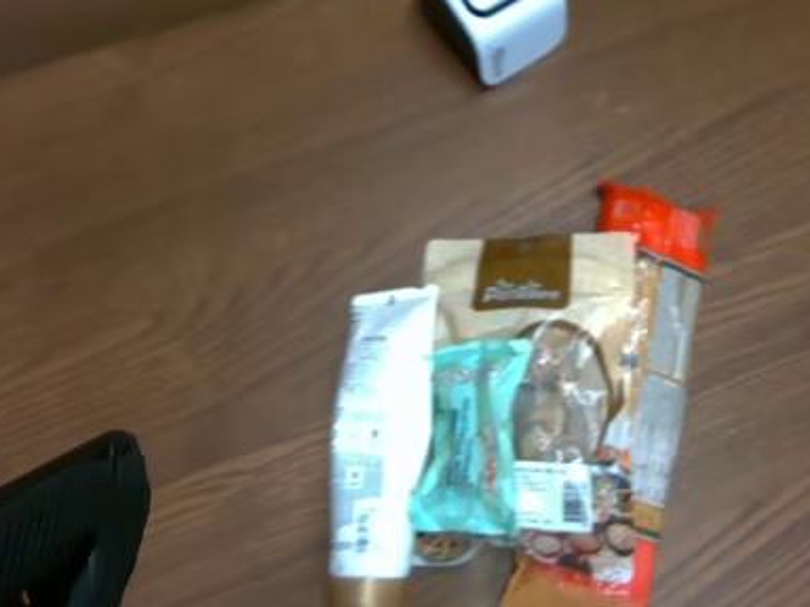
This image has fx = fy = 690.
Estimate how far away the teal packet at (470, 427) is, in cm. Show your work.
Physical span ≈ 12.2 cm
Opposite edges: (462, 533), (477, 341)
Span in pixels = √((477 − 462)² + (533 − 341)²) = 193 px
Depth = focal length × physical span ÷ span in pixels = 690 × 12.2 ÷ 193 = 43.6 cm
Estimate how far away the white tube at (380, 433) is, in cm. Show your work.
Physical span ≈ 6.3 cm
Opposite edges: (334, 431), (429, 436)
Span in pixels = √((429 − 334)² + (436 − 431)²) = 95 px
Depth = focal length × physical span ÷ span in pixels = 690 × 6.3 ÷ 95 = 45.8 cm
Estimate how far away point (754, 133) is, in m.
0.58
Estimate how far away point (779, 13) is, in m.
0.63
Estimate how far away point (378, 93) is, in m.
0.59
